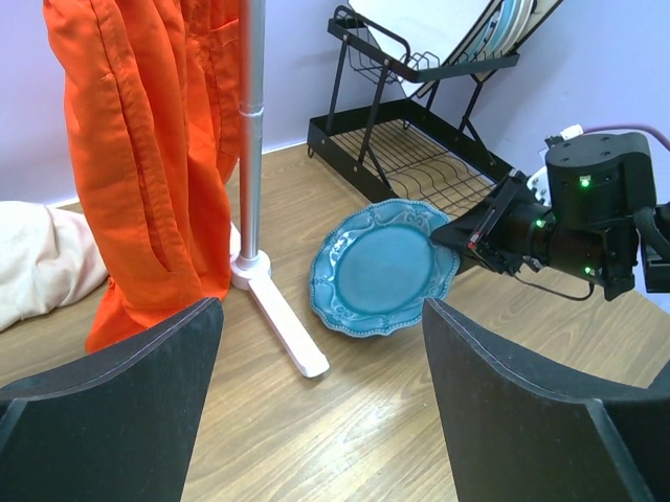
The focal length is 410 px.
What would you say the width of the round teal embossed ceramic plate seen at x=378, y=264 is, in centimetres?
Approx. 18.8 centimetres.

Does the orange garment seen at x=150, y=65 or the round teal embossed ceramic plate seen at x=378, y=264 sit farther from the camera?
The round teal embossed ceramic plate.

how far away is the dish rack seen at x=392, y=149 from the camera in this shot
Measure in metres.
Approx. 0.866 metres.

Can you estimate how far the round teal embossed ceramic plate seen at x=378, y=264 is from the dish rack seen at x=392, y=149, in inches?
Approx. 16.6 inches.

